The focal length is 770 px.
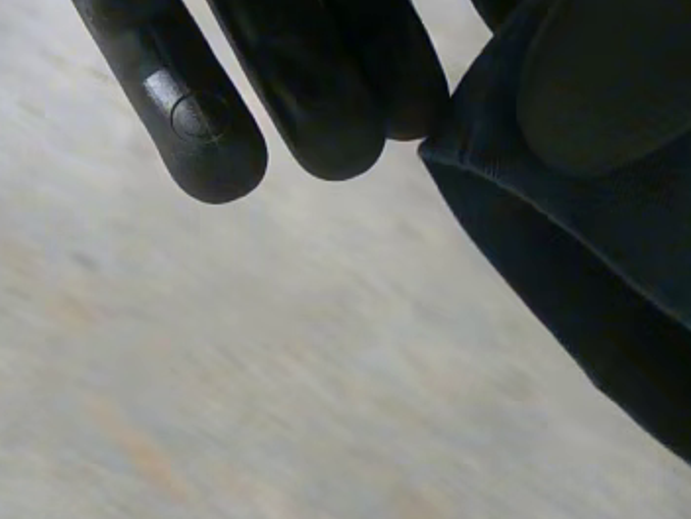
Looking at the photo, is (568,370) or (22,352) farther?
(22,352)

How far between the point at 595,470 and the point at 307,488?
0.202 metres

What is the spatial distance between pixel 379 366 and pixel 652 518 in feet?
0.691

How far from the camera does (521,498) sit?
1.734 feet

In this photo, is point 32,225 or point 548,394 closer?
point 548,394

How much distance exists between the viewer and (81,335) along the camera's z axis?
2.112 ft

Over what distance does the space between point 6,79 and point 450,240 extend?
1.440ft

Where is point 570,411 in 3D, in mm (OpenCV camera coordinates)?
(156, 105, 531)

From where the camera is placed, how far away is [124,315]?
0.638 m

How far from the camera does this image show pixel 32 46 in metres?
0.723

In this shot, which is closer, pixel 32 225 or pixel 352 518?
pixel 352 518

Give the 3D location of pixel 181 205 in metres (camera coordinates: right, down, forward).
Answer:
(-0.133, -0.045, 0.645)

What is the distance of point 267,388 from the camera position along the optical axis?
0.593 meters

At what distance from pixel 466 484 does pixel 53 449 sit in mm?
318

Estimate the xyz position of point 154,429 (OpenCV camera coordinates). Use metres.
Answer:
(-0.142, 0.126, 0.610)

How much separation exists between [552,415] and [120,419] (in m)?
0.325

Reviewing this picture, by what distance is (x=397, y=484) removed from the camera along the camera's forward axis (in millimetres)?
553

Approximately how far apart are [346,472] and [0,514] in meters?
0.271

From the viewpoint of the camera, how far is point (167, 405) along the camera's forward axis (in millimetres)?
611

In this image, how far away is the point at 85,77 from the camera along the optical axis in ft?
2.295

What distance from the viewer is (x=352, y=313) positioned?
58.8 cm
